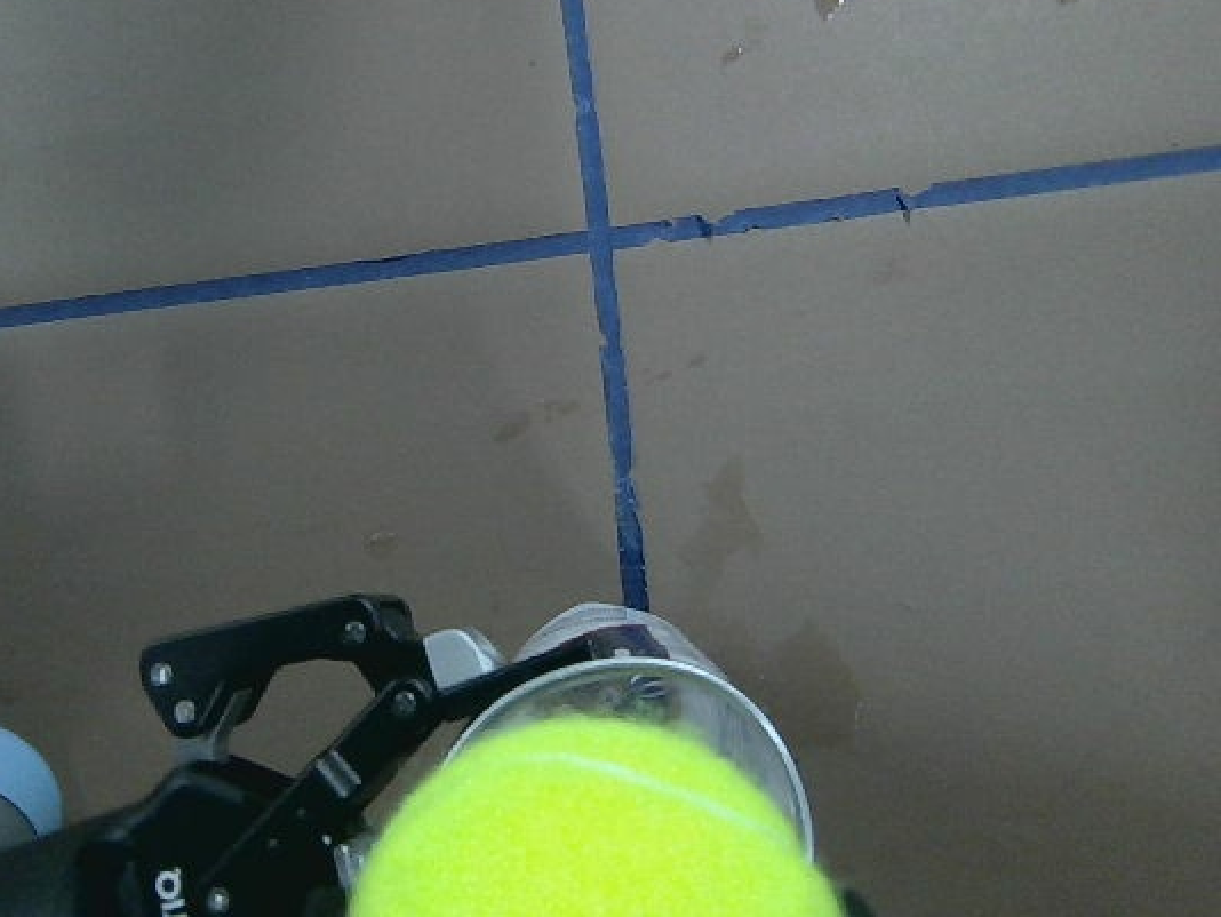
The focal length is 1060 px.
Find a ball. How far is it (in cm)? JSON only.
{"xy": [577, 815], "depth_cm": 15.2}
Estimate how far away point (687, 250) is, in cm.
45.6
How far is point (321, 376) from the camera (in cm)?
48.2
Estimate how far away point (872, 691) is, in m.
0.420
